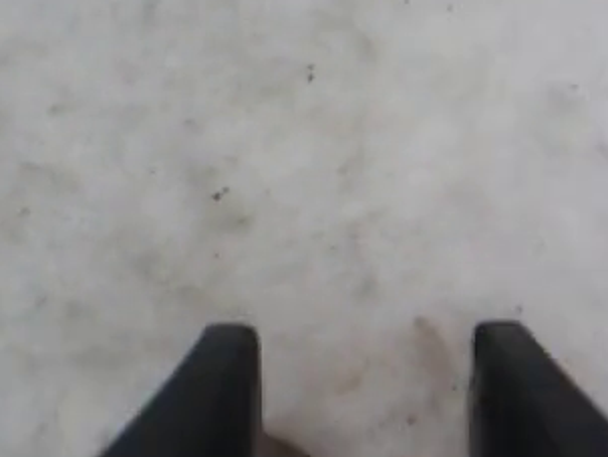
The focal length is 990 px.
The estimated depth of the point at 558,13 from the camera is 7 inches.
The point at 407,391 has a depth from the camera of 7 inches.
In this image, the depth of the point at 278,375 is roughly 7 inches.
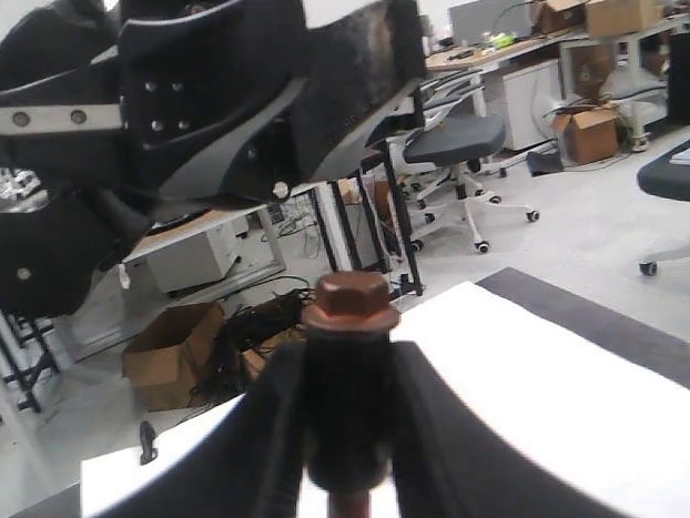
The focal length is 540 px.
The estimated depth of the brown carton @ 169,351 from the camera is 78 inches.
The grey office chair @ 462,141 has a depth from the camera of 96 inches.
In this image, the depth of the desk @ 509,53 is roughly 123 inches.
